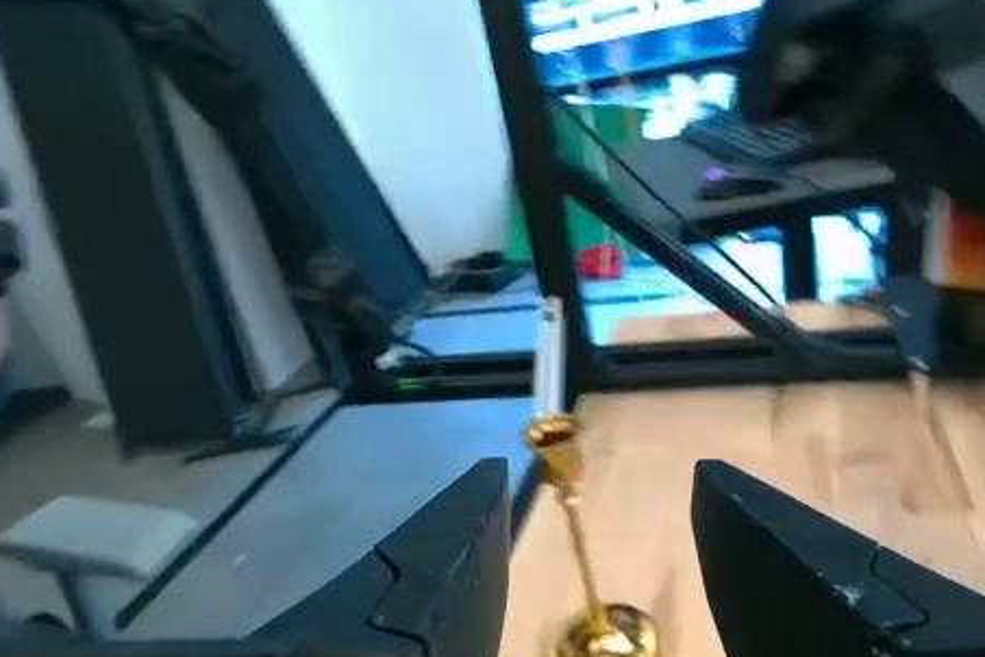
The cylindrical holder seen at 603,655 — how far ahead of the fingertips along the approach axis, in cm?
approximately 23.0 centimeters
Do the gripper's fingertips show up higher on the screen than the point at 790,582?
yes
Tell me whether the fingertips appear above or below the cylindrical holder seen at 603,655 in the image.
above
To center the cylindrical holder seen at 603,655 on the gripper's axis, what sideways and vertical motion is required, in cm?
right 2.2 centimeters, down 25.0 centimeters
